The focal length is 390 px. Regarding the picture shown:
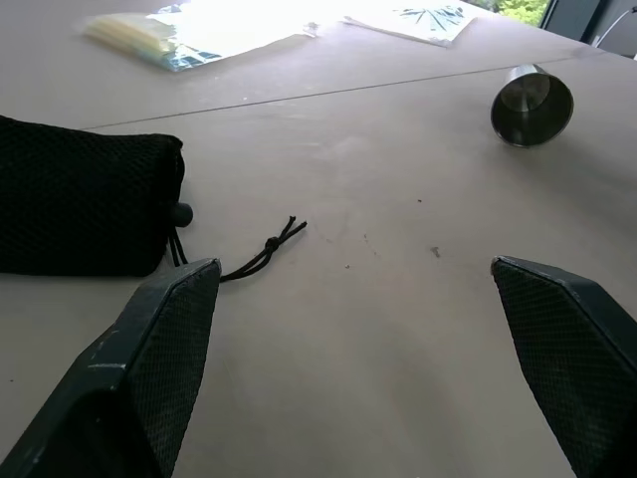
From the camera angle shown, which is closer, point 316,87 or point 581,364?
point 581,364

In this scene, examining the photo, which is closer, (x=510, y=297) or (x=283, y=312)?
(x=510, y=297)

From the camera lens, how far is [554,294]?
0.076 meters

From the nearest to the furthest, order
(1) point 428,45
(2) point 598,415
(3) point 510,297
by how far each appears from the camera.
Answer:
(2) point 598,415 < (3) point 510,297 < (1) point 428,45

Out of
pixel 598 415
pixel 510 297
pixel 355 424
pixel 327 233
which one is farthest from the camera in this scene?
pixel 327 233

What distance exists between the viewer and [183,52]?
14.23 inches

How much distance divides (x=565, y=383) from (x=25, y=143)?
210 mm

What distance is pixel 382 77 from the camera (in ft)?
1.301

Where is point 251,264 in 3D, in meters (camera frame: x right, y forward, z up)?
(-0.031, 0.181, -0.011)

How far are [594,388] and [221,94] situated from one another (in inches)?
12.52

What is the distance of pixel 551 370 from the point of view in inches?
3.01

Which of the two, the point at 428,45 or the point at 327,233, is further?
the point at 428,45

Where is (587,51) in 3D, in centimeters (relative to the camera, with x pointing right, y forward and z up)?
(39.5, 57.2, 27.9)

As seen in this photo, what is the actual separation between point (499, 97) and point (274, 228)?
23.8 centimetres

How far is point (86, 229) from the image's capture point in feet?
0.523

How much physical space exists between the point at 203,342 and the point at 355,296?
0.323 feet

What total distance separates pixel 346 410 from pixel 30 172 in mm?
158

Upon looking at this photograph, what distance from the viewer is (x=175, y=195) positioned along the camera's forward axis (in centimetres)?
19.3

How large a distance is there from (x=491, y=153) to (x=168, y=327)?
0.292 m

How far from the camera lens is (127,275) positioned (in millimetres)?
166

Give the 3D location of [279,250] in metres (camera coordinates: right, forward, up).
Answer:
(-0.019, 0.194, -0.005)

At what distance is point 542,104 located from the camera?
32.0 cm

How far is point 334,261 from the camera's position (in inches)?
7.64
